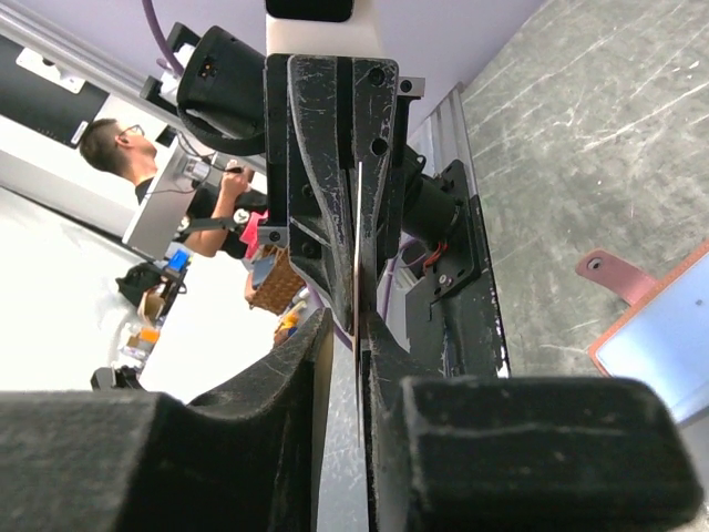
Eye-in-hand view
At what distance from the camera does the spot at pixel (657, 264) appear in centimeters?
around 27.4 centimeters

How far from the spot at pixel (106, 228) is the spot at pixel (638, 253) in centimeters?
around 386.2 centimeters

Looking at this photo, what's the depth of the spot at pixel (163, 341) in centimeters?
around 269.0 centimeters

How far would I have to move to get from the spot at pixel (509, 237) to the spot at pixel (657, 264) in a straight line in centimeters?
around 15.1 centimeters

How far away from the viewer does the spot at pixel (106, 228) sit in centimeters?
around 343.8 centimeters

I'm checking: the spot at pixel (638, 253) further than 10 centimeters from the camera?
yes

